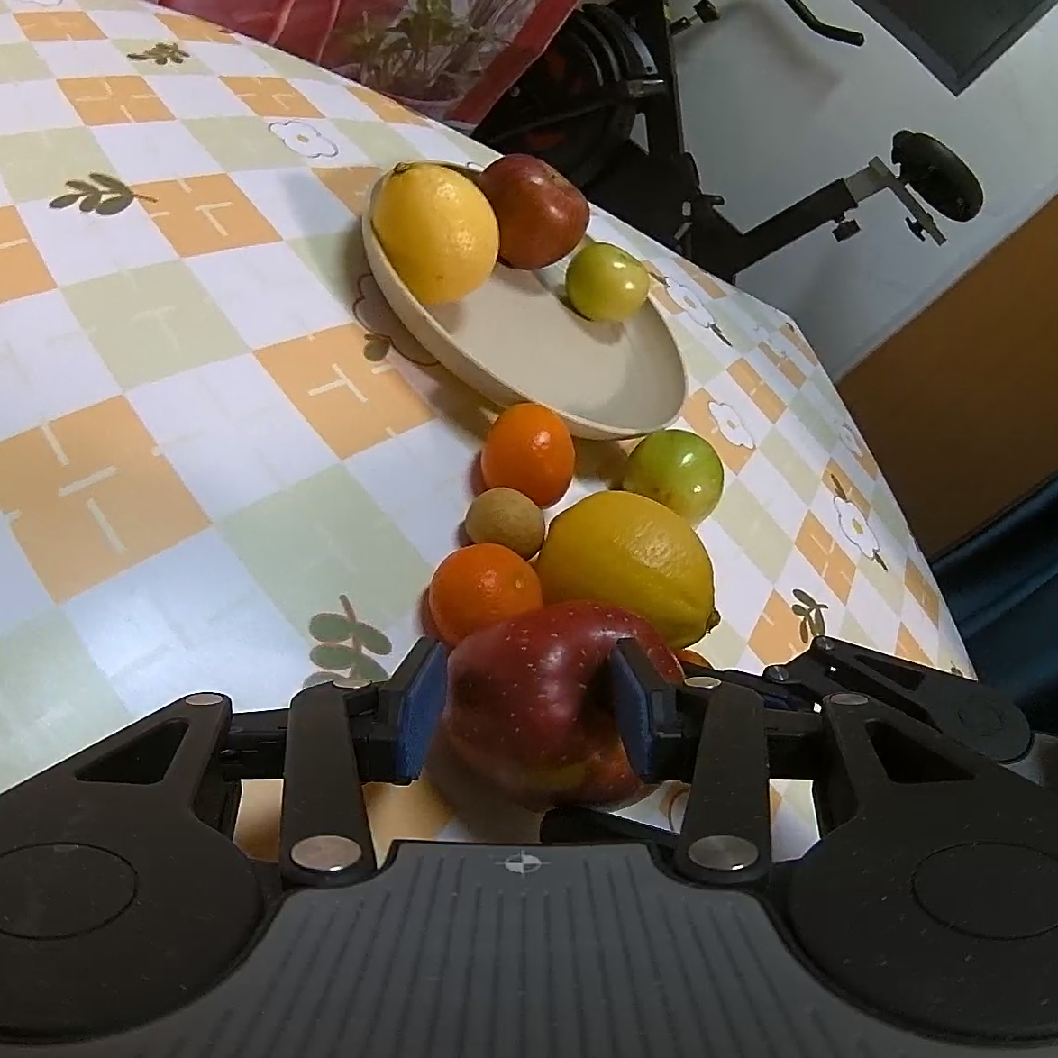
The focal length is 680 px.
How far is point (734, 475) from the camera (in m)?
0.392
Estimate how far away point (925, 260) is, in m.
1.230
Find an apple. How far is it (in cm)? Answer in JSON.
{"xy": [539, 711], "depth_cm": 14.5}
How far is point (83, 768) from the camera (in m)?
0.068
